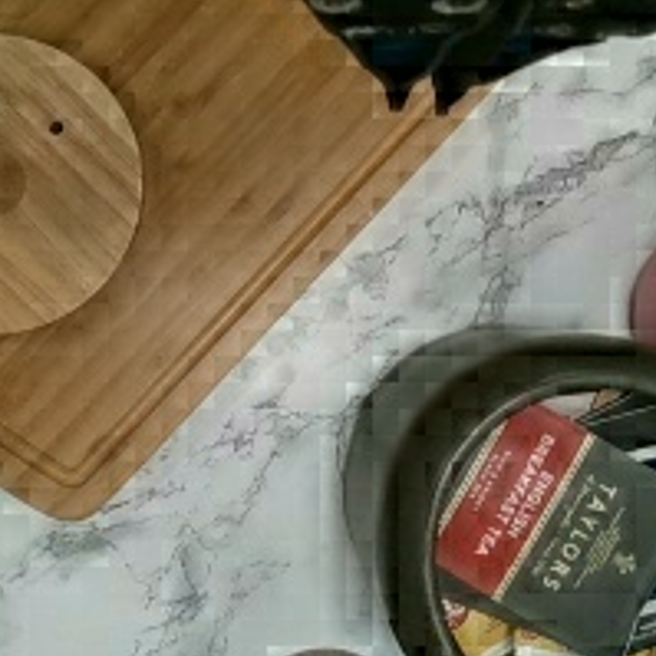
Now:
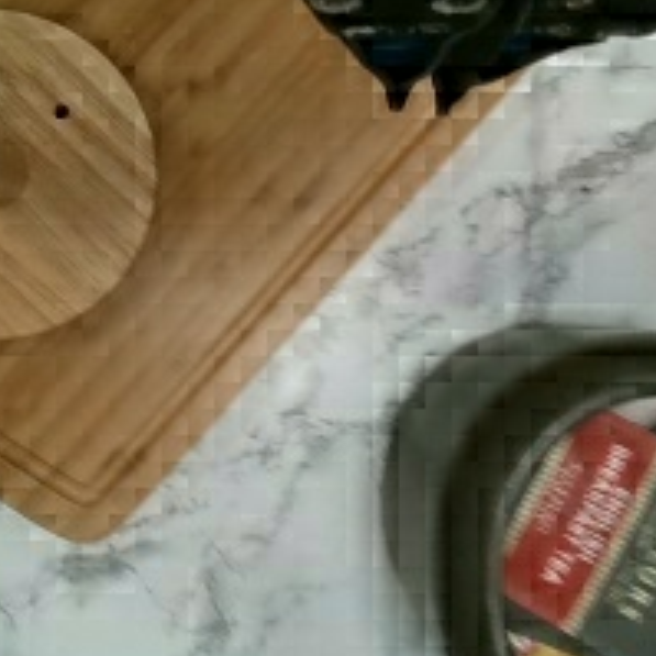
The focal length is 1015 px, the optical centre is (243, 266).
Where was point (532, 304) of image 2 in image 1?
[488, 308]
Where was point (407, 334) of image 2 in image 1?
[372, 334]
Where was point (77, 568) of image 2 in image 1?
[62, 545]
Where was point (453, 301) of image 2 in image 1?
[415, 304]
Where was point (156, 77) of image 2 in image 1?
[145, 97]
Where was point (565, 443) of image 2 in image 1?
[500, 433]
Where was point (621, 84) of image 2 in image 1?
[576, 106]
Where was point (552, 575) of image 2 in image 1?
[481, 548]
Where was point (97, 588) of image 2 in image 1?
[80, 563]
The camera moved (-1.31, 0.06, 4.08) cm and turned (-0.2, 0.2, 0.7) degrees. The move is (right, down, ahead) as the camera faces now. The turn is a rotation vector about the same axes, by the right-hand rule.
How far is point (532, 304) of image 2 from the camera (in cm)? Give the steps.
Same point in image 1: (488, 308)
Lens distortion: small
Corrected for the turn = (488, 308) rotated by (0.2, -0.2, -0.7) degrees = (485, 301)
Disparity in x = 485 - 532 = -47 px
Pixels from centre = 485 - 243 = 242 px
Depth = (focal length · move right - pixels from centre · move ahead) / disparity = (1015 · (-1.31) - 242 · 4.08) / (-47) = (-1329.65 - 987.36) / (-47) = -2317.01 / (-47) = 49.3 cm
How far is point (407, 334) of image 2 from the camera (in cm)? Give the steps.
Same point in image 1: (372, 334)
Lens distortion: small
Corrected for the turn = (372, 334) rotated by (0.2, -0.2, -0.7) degrees = (369, 329)
Disparity in x = 369 - 407 = -38 px
Pixels from centre = 369 - 243 = 126 px
Depth = (focal length · move right - pixels from centre · move ahead) / disparity = (1015 · (-1.31) - 126 · 4.08) / (-38) = (-1329.65 - 514.08) / (-38) = -1843.73 / (-38) = 48.5 cm
